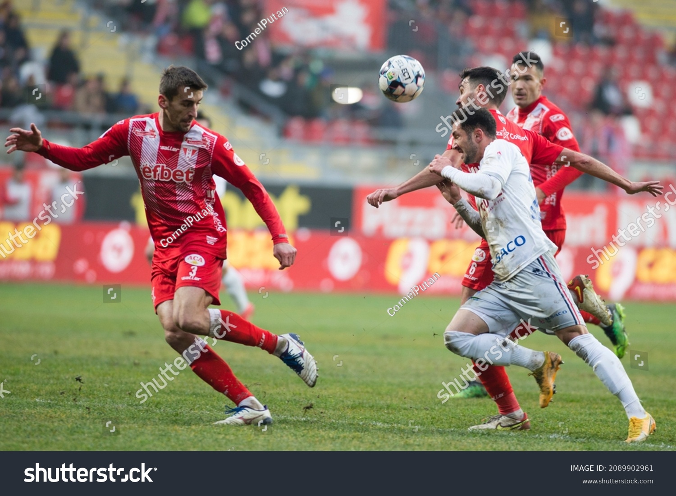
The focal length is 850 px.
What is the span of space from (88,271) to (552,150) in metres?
11.7

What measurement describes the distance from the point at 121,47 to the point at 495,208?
54.6 feet

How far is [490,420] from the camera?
605 cm

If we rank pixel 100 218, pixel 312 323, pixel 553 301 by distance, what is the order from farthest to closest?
pixel 100 218
pixel 312 323
pixel 553 301

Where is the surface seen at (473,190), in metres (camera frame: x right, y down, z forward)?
(0.86, -0.36, 5.39)

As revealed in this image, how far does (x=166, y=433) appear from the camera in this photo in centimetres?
516

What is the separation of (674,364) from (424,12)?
16063 mm

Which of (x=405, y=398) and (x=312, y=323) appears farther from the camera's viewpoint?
(x=312, y=323)

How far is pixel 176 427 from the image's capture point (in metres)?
5.41

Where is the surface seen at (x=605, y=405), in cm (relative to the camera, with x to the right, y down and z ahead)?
(228, 135, 725)

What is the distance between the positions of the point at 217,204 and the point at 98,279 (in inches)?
421

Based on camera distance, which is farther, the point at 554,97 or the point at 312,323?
the point at 554,97

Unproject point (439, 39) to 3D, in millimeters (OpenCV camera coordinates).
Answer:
(2697, -5525, 22531)

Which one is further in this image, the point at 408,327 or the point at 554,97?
the point at 554,97

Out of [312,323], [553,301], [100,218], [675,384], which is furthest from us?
[100,218]

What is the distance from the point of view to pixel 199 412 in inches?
239

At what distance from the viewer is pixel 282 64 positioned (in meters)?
20.9

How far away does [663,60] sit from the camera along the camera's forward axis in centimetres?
2691

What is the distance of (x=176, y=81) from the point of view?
18.2 feet

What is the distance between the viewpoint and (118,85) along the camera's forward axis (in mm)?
19562

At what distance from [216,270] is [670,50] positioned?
25.1m

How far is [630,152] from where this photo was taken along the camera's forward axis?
2242 cm

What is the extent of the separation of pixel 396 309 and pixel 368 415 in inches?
354
